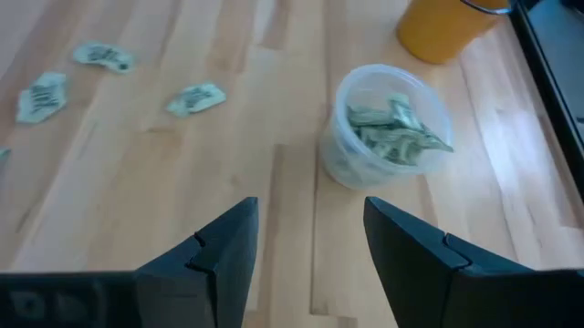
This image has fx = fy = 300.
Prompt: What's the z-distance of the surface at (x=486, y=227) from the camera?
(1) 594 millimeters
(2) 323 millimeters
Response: 2

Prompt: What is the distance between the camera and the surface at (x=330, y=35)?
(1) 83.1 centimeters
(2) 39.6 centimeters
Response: 2

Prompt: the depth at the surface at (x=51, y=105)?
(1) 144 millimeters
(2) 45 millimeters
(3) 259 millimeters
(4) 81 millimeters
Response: 3

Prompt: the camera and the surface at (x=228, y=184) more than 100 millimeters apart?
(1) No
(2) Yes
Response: 2

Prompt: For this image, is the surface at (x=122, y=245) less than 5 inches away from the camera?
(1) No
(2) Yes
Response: 1

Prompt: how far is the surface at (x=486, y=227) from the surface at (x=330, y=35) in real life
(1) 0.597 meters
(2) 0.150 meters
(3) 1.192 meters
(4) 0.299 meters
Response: 4

